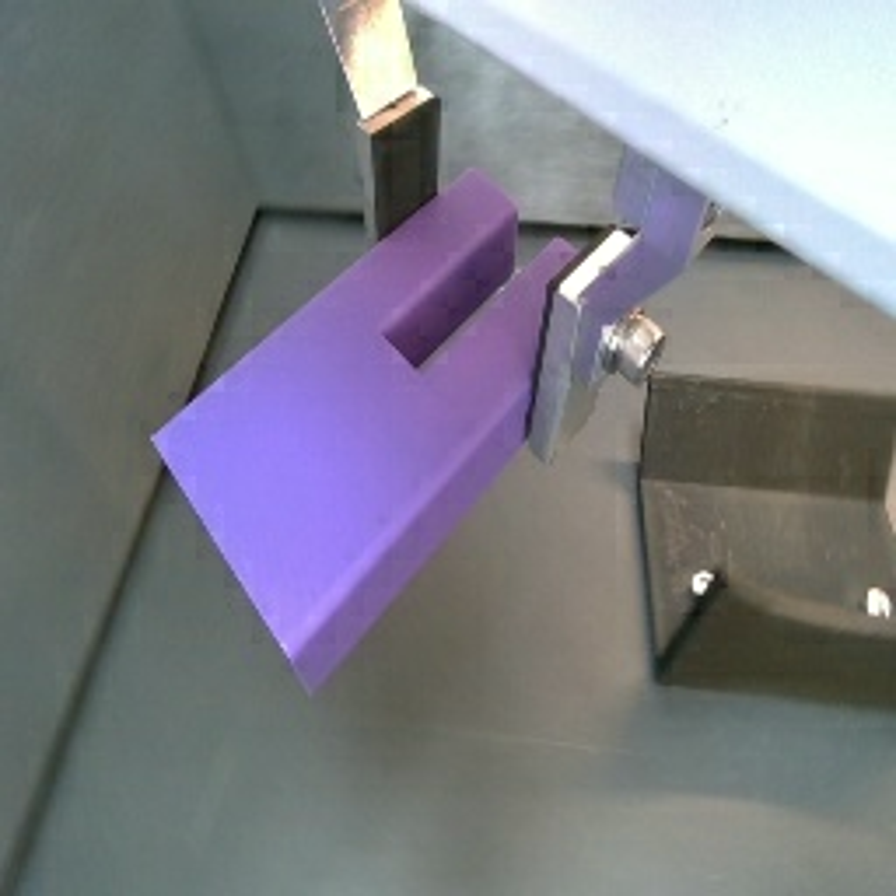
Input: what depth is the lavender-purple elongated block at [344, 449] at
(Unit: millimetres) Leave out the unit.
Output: 124
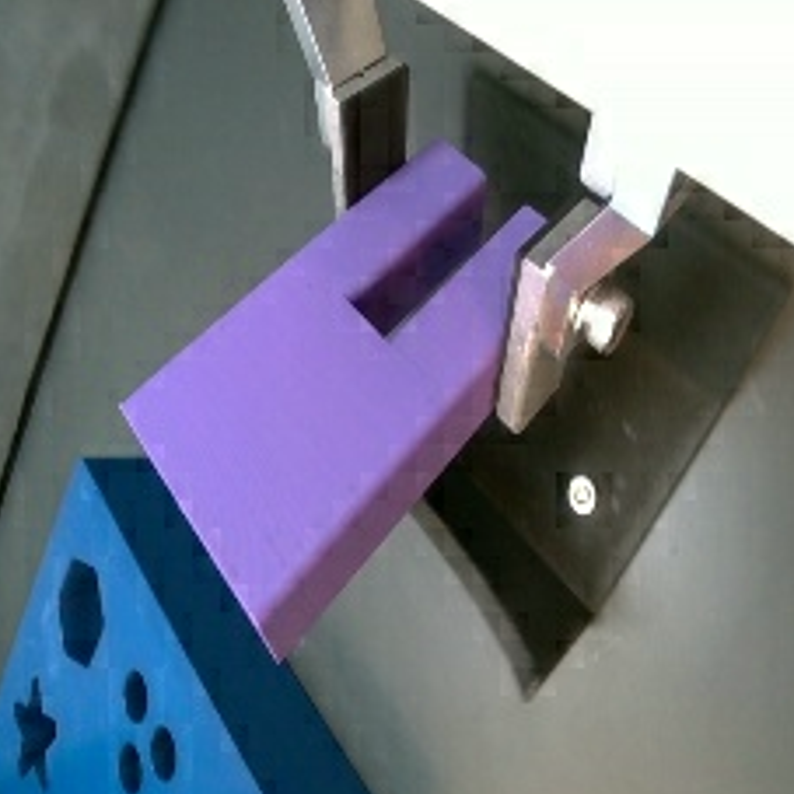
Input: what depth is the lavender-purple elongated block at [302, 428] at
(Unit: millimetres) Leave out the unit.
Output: 122
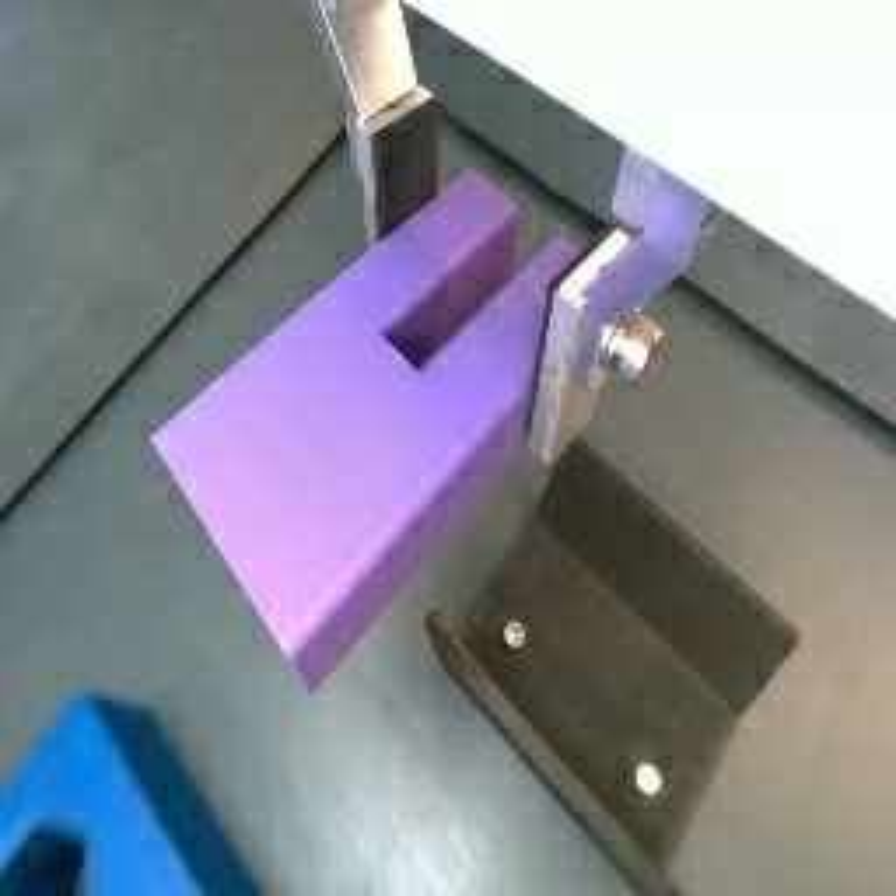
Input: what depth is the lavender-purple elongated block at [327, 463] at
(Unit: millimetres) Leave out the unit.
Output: 120
